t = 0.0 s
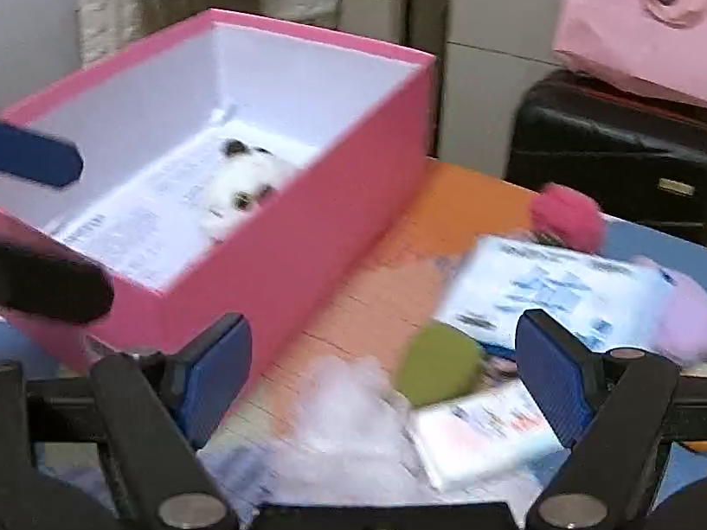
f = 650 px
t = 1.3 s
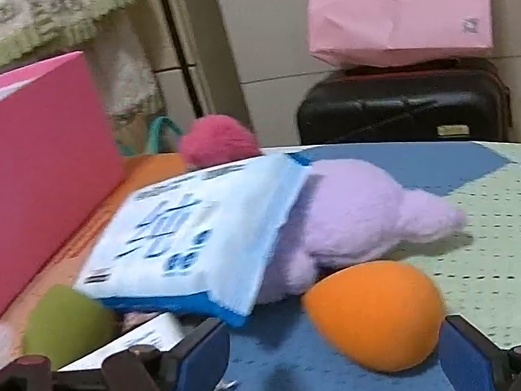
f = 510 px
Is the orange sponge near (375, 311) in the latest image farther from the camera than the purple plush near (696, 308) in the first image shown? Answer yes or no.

no

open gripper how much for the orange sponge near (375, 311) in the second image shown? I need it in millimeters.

44 millimetres

